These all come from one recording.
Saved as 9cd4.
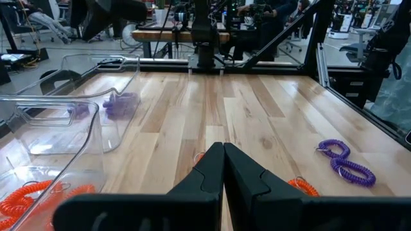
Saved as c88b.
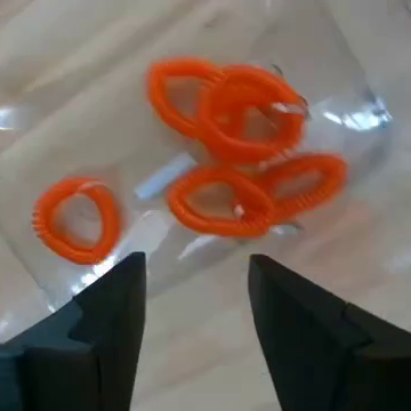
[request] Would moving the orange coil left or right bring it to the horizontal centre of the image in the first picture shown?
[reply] left
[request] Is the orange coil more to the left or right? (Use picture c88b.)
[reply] left
